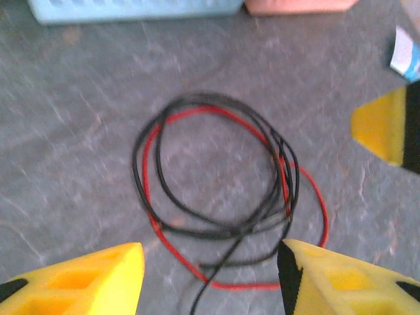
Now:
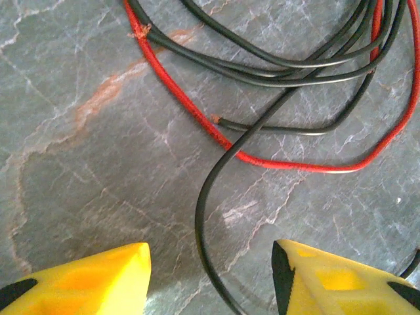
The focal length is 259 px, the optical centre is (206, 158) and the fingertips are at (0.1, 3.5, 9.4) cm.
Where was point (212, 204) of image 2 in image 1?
out of view
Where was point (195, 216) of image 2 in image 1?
out of view
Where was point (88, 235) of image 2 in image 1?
out of view
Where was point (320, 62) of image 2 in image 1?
[257, 219]
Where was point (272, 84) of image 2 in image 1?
[229, 237]
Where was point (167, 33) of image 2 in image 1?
[169, 222]
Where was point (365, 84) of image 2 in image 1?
[288, 226]
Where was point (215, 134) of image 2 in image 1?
[197, 273]
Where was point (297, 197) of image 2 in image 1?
[255, 307]
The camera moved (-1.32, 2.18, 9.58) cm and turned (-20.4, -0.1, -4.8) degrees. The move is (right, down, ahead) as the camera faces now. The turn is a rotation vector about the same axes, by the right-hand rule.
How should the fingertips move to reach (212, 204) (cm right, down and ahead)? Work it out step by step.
Same point in image 1: out of view, so can't triangulate
Depth ≈ 10.5 cm
Right of the camera = (x − centre x) × depth ÷ focal length = (212 − 206) × 10.5 ÷ 259 = 0.2 cm
Down from the camera = (y − centre y) × depth ÷ focal length = (204 − 158) × 10.5 ÷ 259 = 1.9 cm
From the fingertips = (right, down, depth) − fingertips = (0.2, 1.9, 10.5) − (0.1, 3.5, 9.4) = (0.1, -1.6, 1.1) cm
Would closing now pinch that exact spot? no
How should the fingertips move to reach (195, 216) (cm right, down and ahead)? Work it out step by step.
Same point in image 1: out of view, so can't triangulate
Depth ≈ 8.8 cm
Right of the camera = (x − centre x) × depth ÷ focal length = (195 − 206) × 8.8 ÷ 259 = -0.4 cm
Down from the camera = (y − centre y) × depth ÷ focal length = (216 − 158) × 8.8 ÷ 259 = 2.0 cm
From the fingertips = (right, down, depth) − fingertips = (-0.4, 2.0, 8.8) − (0.1, 3.5, 9.4) = (-0.5, -1.5, -0.6) cm
Would closing now pinch that exact spot? maybe
